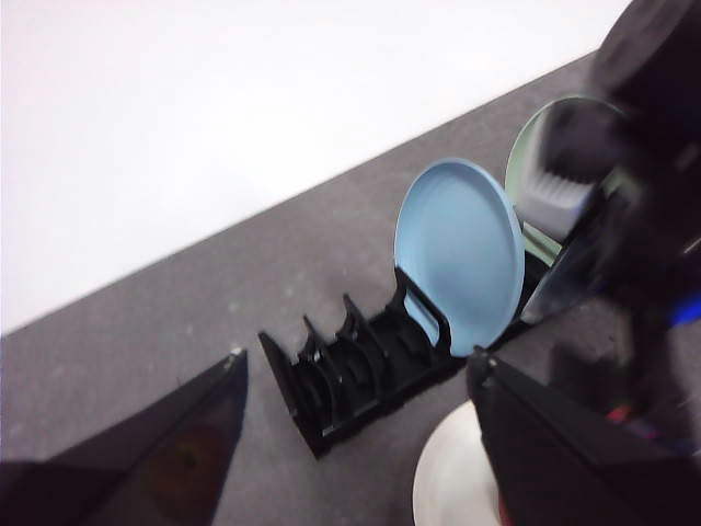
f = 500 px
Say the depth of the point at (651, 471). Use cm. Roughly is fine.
The camera is 6 centimetres from the point at (651, 471).
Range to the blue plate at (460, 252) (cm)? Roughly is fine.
It's 54 centimetres away.
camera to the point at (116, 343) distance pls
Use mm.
704 millimetres.
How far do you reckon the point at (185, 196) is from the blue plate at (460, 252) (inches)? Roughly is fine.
Just about 19 inches.
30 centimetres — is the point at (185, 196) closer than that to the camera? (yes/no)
No
